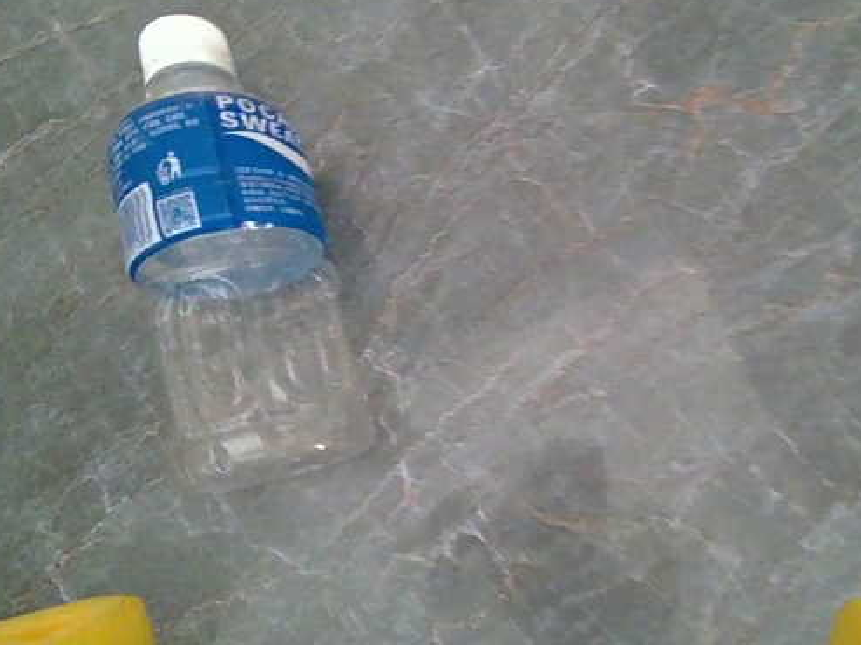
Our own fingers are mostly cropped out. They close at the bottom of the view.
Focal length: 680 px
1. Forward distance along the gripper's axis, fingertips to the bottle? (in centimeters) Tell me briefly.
About 13.1 cm, forward only.
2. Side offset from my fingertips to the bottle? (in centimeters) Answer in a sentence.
It comes to 7.9 cm left.
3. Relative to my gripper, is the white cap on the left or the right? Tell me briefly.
Left!
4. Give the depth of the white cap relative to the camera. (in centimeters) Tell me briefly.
Roughly 22.9 cm.
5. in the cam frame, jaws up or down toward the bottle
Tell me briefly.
Direction: up.
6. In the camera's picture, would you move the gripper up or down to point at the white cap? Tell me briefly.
Up.
